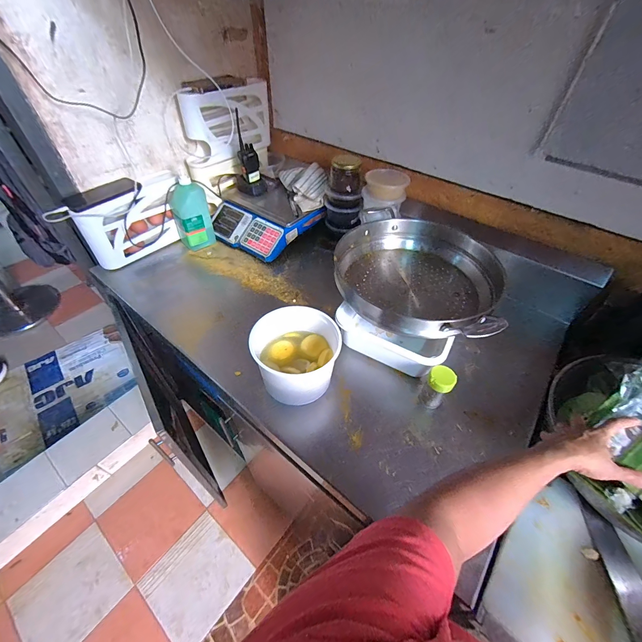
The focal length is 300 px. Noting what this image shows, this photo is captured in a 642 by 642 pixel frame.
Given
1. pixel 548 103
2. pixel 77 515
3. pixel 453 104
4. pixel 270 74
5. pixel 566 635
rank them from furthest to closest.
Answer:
pixel 77 515, pixel 270 74, pixel 453 104, pixel 548 103, pixel 566 635

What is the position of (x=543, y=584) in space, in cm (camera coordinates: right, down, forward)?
(32.0, 37.8, 43.6)

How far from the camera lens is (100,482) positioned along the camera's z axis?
1.190 meters

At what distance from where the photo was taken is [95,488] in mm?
1180

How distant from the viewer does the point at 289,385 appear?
55.5cm

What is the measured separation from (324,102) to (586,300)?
83.0 cm

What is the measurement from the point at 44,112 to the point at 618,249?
1.231 metres

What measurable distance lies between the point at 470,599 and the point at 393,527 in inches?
11.11

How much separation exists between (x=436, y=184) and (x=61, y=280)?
8.041 feet

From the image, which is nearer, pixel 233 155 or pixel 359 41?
pixel 359 41

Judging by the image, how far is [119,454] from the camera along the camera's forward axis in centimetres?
124.2

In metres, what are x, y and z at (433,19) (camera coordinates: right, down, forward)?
(0.217, -0.580, 0.586)

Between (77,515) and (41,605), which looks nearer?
(41,605)

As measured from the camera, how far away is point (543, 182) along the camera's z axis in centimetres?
67.6

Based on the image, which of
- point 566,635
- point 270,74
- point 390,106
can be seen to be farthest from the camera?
point 270,74

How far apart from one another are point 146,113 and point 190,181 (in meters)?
0.192

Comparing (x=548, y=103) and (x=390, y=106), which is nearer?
(x=548, y=103)

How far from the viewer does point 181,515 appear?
44.82 inches

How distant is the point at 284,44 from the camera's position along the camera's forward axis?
81.1 centimetres

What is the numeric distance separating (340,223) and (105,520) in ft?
4.424

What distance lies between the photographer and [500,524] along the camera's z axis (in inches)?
12.57

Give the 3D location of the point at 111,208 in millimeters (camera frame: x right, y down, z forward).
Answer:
(-525, -282, 761)

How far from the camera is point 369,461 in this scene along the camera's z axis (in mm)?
521
